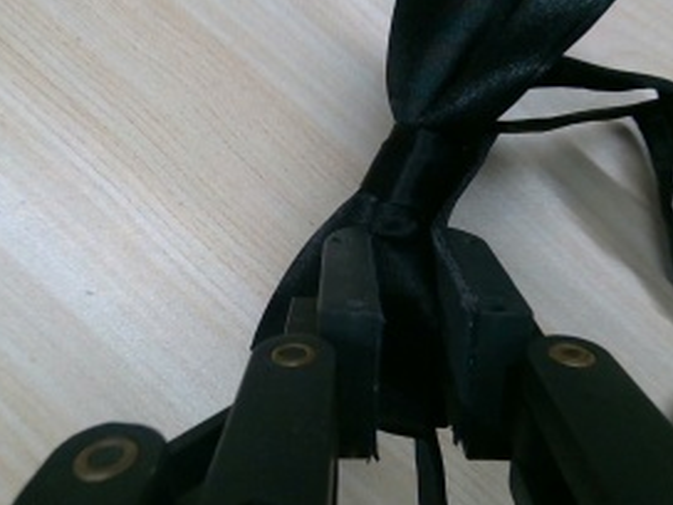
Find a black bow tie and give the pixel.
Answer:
(473, 53)

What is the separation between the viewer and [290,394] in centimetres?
6.4

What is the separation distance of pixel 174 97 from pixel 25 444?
3.86 inches

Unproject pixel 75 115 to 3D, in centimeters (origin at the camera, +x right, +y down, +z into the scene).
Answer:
(-7.2, -3.8, 14.9)

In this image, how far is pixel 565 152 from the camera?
14.3 centimetres

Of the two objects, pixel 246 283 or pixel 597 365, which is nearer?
pixel 597 365

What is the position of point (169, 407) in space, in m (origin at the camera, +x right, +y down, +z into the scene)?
(-0.043, 0.040, 0.140)

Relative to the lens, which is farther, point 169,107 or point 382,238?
point 169,107

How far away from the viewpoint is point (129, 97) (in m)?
0.149

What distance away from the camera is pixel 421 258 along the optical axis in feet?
0.315

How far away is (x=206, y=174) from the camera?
146 millimetres

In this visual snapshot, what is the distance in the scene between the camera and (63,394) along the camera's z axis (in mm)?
142

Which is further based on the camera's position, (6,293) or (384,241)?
(6,293)

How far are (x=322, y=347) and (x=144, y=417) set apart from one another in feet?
0.285

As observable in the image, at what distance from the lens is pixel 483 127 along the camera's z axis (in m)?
0.094

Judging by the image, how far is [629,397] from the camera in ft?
0.202

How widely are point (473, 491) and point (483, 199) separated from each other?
0.247 feet

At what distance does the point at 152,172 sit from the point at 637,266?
133mm
